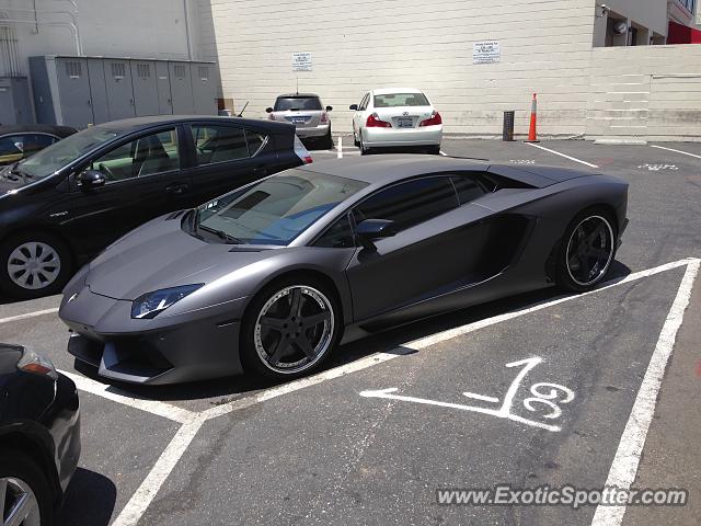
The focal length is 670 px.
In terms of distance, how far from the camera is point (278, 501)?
2861mm

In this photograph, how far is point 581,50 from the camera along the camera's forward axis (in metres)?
17.9

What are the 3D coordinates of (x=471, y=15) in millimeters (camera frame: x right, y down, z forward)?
(3468, -7077, 19094)

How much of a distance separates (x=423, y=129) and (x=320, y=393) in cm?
1085

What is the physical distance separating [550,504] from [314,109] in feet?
50.9

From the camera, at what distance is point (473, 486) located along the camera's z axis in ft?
9.63

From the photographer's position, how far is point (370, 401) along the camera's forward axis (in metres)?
3.73

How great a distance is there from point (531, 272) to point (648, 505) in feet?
7.85

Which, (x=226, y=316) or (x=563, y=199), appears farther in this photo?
(x=563, y=199)

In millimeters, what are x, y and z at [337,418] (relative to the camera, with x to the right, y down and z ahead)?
(-67, 827, 3557)

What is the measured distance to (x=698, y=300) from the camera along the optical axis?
523 centimetres

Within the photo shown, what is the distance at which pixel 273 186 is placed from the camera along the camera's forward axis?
16.3ft

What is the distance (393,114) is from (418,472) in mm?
11676

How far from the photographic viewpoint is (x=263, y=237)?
4211mm

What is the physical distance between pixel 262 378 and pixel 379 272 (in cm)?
99

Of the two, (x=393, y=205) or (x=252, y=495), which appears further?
(x=393, y=205)

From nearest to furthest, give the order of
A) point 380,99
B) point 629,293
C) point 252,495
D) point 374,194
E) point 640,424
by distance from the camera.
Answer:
point 252,495
point 640,424
point 374,194
point 629,293
point 380,99

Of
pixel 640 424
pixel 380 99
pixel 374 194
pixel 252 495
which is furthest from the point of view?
pixel 380 99

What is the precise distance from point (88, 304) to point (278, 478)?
68.0 inches

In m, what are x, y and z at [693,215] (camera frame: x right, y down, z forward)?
(4.22, -0.59, 8.19)

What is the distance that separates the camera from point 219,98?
78.2 feet

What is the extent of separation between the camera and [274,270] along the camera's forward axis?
384cm

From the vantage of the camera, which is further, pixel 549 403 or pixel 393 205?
pixel 393 205
